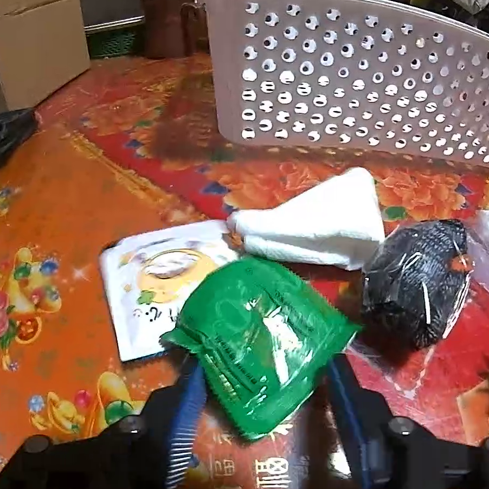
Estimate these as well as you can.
To get the white cloth at 334,225 to the position of the green packet at 262,333, move it in camera terms 0.03 m to the left, 0.04 m down and 0.04 m back.
The white basket at 309,66 is the target; the vertical direction the white cloth at 334,225 needs to travel in the image is up.
